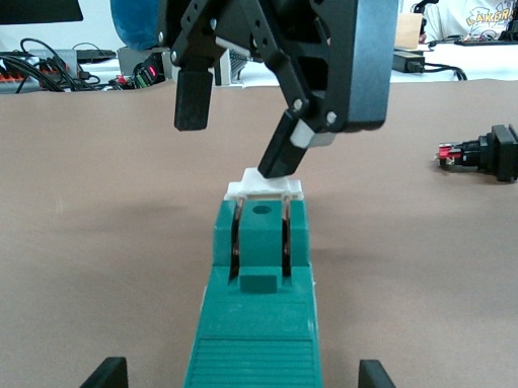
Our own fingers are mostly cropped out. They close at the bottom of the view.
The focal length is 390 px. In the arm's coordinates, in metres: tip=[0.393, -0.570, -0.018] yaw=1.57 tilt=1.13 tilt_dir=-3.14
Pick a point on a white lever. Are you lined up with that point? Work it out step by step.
White lever: at (265, 182)
Spot straight below the gripper: (243, 382)
Offset right in the image ≈ 0.011 m
Offset up in the image ≈ 0.084 m
Image right, in the arm's axes = (cos(yaw), sin(yaw)) = (cos(1.57), sin(1.57)) = (0.001, 1.000)
Image up, in the arm's axes = (-sin(yaw), cos(yaw)) = (-1.000, 0.001)
Move = offset right · image right + offset up · image up = 0.011 · (0.001, 1.000) + 0.084 · (-1.000, 0.001) = (-0.084, 0.011) m
New position = tip + move = (0.393, -0.570) + (-0.084, 0.011) = (0.309, -0.559) m
Distance to move = √((-0.084)² + 0.011²) = 0.085 m
Lined up (within 0.02 m)? 0.085 ≥ 0.02, so no
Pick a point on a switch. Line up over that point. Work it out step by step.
Switch: at (256, 341)
Spot straight below the gripper: (243, 382)
Offset right in the image ≈ 0.008 m
Offset up in the image ≈ -0.016 m (measured in the arm's xy plane; from this camera angle, the point appears above the landing spot)
Image right, in the arm's axes = (cos(yaw), sin(yaw)) = (cos(1.57), sin(1.57)) = (0.001, 1.000)
Image up, in the arm's axes = (-sin(yaw), cos(yaw)) = (-1.000, 0.001)
Move = offset right · image right + offset up · image up = 0.008 · (0.001, 1.000) + (-0.016) · (-1.000, 0.001) = (0.016, 0.008) m
New position = tip + move = (0.393, -0.570) + (0.016, 0.008) = (0.409, -0.562) m
Distance to move = √(0.016² + 0.008²) = 0.018 m
Lined up before moving (within 0.02 m)? 0.018 < 0.02, so yes
